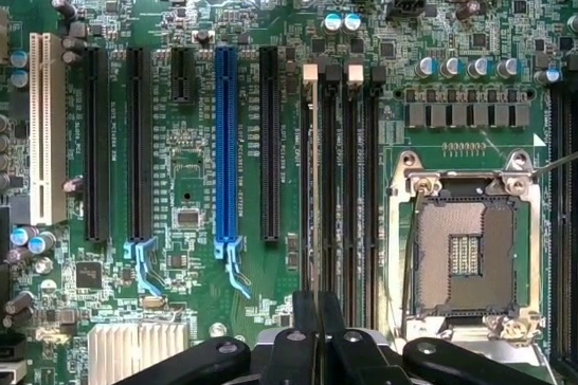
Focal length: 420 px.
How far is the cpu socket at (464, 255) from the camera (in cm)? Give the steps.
Actual span ≈ 5.8 cm
Endpoints: (464, 197), (464, 315)
Span in pixels = 315 - 197 = 118 px
Depth = focal length × actual span / span in pixels = 420 × 5.8 / 118 = 20.6 cm
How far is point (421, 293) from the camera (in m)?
0.202
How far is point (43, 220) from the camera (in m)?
0.183
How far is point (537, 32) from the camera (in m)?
0.205
